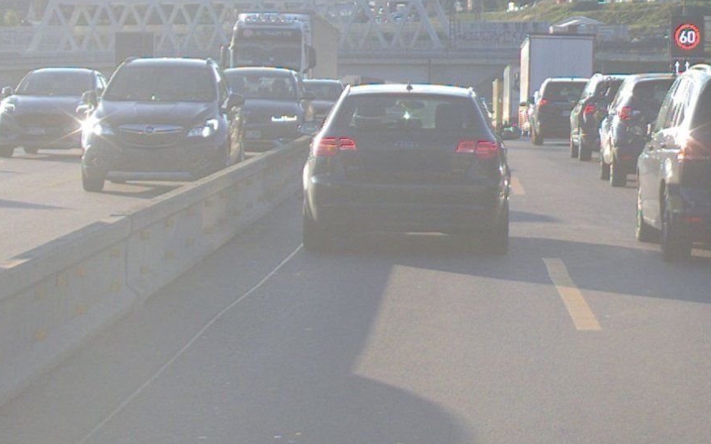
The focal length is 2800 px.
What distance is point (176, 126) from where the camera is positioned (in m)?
34.4

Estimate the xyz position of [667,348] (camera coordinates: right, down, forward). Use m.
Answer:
(1.74, 0.70, 15.56)

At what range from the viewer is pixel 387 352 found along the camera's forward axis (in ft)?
49.7

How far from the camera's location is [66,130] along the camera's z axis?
48457mm

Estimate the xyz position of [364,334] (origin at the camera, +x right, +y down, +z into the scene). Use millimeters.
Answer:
(52, 644, 16182)

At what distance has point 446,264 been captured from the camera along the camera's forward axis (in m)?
22.0

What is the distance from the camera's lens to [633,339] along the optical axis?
15958 millimetres

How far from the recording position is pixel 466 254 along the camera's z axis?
2292 centimetres

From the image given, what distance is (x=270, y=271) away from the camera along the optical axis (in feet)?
68.8

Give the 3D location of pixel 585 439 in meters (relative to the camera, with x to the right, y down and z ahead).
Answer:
(0.96, 0.90, 11.72)

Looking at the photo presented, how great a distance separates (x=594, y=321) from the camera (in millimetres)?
16946

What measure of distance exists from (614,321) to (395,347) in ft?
6.32

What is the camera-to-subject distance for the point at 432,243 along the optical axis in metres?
24.2

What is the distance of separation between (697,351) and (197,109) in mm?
19587
